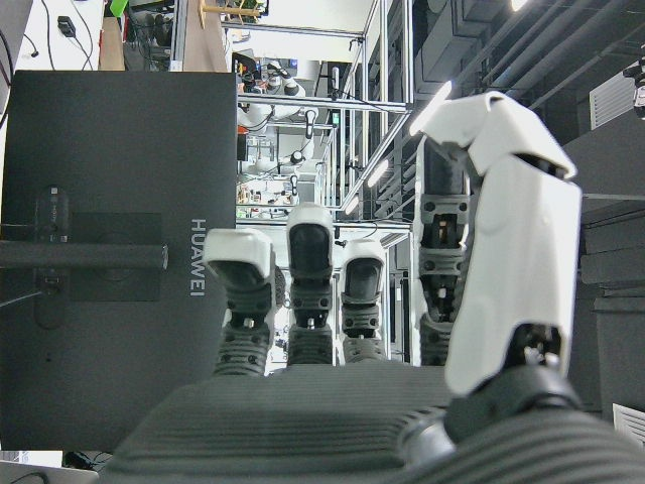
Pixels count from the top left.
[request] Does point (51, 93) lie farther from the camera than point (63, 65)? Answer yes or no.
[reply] no
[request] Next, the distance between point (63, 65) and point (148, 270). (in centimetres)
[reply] about 66.8 cm
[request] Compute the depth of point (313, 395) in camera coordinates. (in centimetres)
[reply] about 14.9 cm
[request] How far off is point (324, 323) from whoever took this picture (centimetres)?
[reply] about 20.9 cm
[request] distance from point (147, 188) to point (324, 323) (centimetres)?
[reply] about 50.7 cm
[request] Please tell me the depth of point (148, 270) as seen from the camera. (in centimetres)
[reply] about 63.1 cm
